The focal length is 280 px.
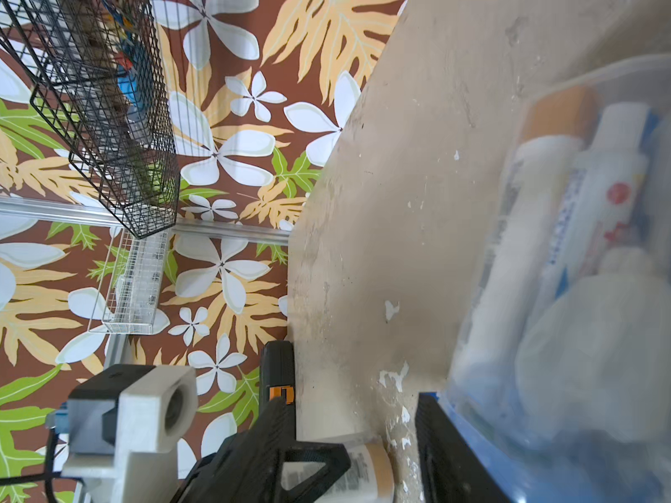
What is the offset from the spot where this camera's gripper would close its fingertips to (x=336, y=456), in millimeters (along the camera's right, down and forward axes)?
(-4, 77, 94)

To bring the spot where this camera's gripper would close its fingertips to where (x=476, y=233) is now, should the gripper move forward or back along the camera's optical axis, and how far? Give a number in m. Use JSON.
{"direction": "forward", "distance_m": 0.116}

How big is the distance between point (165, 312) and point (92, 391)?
0.739 m

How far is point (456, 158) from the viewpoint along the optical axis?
23.8 centimetres

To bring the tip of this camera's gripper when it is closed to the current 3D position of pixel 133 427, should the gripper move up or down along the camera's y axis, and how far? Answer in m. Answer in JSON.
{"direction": "down", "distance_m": 0.025}

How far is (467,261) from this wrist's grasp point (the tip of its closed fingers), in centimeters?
16.3

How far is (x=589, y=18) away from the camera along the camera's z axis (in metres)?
0.149

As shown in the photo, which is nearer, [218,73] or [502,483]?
[502,483]

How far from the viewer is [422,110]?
289 millimetres

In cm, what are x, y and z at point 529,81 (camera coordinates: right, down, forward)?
(12.8, -10.5, 18.0)

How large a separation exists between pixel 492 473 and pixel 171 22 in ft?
1.743

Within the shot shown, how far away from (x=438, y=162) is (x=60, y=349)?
2.932 feet

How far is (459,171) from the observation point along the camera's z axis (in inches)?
9.18

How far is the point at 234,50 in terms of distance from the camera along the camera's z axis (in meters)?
0.416

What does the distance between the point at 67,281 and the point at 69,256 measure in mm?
62

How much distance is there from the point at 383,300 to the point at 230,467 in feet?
0.913

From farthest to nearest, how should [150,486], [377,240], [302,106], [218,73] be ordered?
[302,106], [218,73], [377,240], [150,486]

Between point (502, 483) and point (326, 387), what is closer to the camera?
point (502, 483)

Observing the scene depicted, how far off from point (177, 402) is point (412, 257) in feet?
0.722

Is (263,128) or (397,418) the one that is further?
(263,128)

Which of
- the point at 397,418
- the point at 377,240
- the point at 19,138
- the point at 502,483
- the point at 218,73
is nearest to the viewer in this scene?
the point at 502,483

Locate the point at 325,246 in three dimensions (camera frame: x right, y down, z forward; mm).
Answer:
(-18, -9, 550)

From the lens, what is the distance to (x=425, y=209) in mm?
271

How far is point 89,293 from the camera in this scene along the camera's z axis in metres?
0.737

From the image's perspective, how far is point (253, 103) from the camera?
0.500 m

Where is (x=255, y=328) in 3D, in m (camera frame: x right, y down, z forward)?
(-0.235, 0.213, 0.853)

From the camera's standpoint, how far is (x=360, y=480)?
0.260 meters
